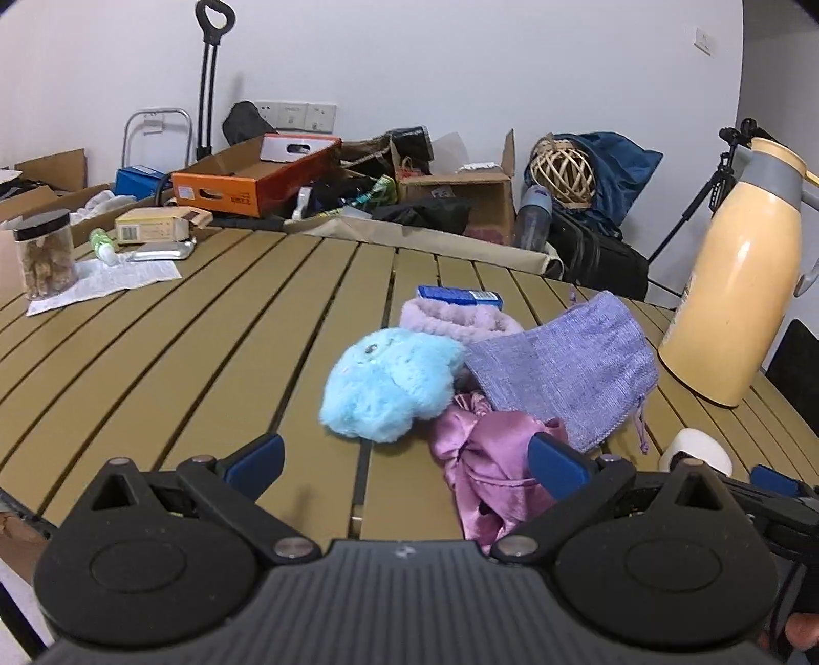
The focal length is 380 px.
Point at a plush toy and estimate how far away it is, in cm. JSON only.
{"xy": [393, 377], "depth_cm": 22.5}
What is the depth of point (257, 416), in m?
0.238
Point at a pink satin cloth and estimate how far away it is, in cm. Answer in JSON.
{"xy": [481, 446], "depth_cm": 18.1}
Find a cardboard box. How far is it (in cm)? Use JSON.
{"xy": [487, 190], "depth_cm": 71.0}
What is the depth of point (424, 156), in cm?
89.4
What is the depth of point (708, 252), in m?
0.332
